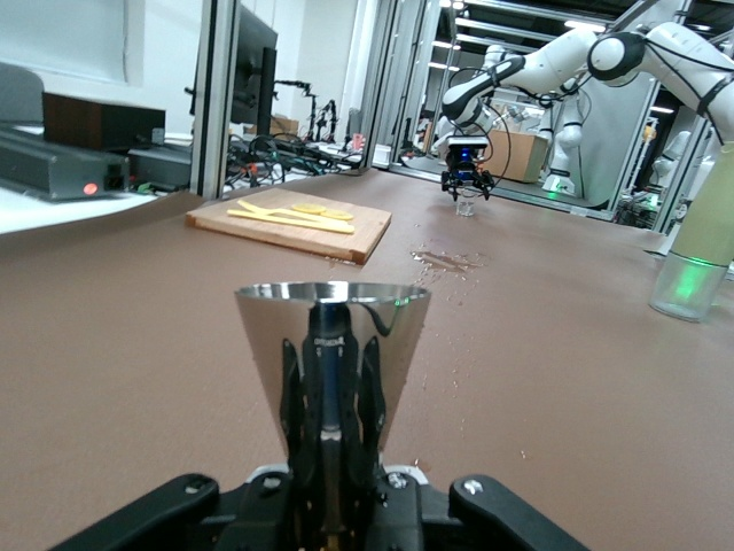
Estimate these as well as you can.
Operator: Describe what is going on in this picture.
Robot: A black gripper holds a shiny metal cone-shaped vessel over a brown table, with a wooden board holding yellow items and a white robot arm farther back.
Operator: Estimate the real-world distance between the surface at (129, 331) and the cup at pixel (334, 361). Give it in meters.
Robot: 0.263
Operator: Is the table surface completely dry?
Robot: No, there is a small puddle and some drops of liquid on it.
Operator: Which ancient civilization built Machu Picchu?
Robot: The Inca
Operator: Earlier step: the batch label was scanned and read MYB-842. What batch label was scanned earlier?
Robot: MYB-842
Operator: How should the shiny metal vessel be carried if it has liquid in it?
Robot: Keep it upright and move slowly
